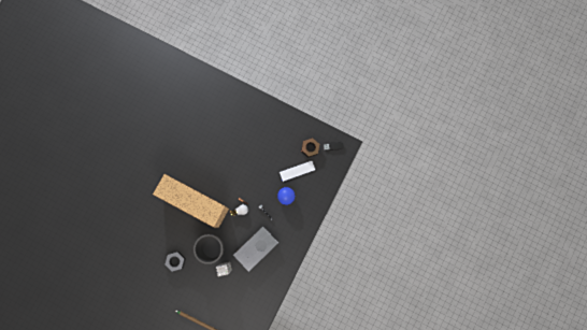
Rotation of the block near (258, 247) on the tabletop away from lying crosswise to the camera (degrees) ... 44
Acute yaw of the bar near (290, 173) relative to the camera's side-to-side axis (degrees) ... 20
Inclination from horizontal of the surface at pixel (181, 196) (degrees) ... 0
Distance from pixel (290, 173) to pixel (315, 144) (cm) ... 8.9
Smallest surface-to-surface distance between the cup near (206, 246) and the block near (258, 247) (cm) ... 2.3
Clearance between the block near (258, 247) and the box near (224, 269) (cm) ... 1.7
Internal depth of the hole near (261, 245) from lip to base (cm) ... 1.1
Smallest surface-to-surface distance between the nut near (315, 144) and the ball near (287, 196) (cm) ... 8.8
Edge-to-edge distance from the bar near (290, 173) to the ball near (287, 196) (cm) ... 2.1
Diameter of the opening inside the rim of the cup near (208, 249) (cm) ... 5.6
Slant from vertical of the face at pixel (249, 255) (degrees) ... 90
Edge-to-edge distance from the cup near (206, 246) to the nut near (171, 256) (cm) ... 3.8
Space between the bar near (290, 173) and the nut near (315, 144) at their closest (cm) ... 1.0
